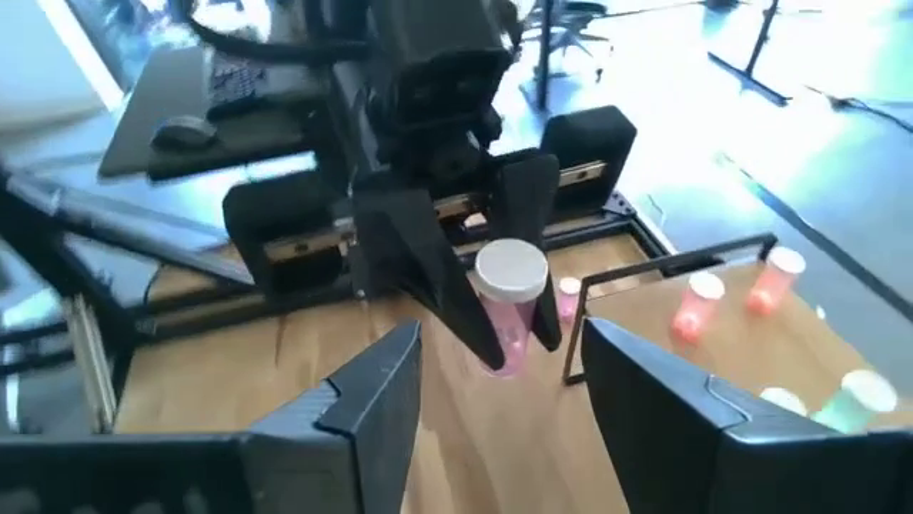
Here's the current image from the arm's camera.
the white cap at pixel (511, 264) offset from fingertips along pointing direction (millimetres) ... 54
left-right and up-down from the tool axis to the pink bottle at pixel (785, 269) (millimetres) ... 253 right / 87 down
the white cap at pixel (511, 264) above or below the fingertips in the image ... above
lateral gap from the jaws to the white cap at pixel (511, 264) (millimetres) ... 5 right
